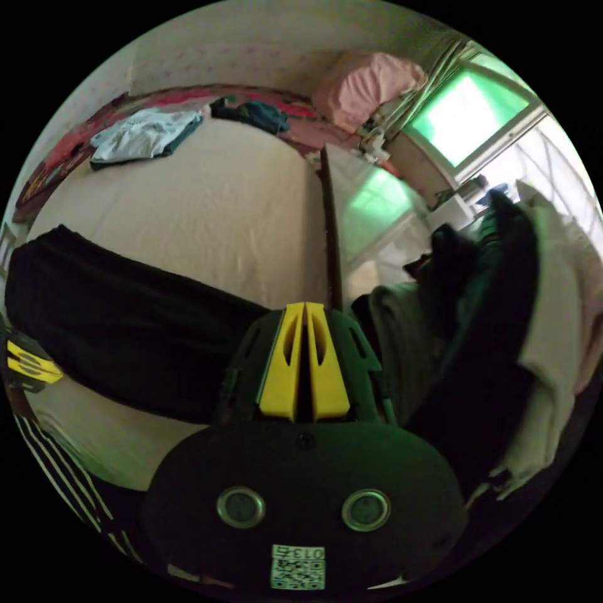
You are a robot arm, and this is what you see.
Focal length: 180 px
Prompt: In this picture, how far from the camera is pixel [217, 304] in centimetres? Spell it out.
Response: twenty-four centimetres

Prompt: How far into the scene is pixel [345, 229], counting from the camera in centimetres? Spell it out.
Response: thirty-one centimetres

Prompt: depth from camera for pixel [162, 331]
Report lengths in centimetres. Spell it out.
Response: twenty centimetres

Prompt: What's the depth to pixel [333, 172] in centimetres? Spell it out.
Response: thirty-six centimetres

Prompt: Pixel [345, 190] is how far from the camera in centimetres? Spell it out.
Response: thirty-five centimetres

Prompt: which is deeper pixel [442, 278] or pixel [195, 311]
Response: pixel [195, 311]

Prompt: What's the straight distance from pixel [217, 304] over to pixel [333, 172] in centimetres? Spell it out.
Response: forty-one centimetres

